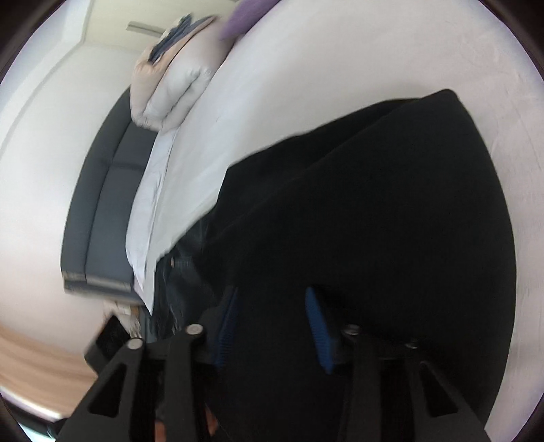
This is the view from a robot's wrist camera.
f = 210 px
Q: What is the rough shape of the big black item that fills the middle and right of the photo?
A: It is roughly rectangular with a rounded upper corner.
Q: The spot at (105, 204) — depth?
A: Along the camera's viewing axis, the spot at (105, 204) is 121.8 centimeters out.
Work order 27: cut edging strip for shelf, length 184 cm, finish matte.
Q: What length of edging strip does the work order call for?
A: 184 cm
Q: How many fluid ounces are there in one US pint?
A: One US pint contains 16 US fluid ounces.
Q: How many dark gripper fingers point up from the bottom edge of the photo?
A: Two
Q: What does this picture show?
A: A close view past a robot gripper shows a large soft-looking black item on a pale surface, with dark and light curved shapes at the left.
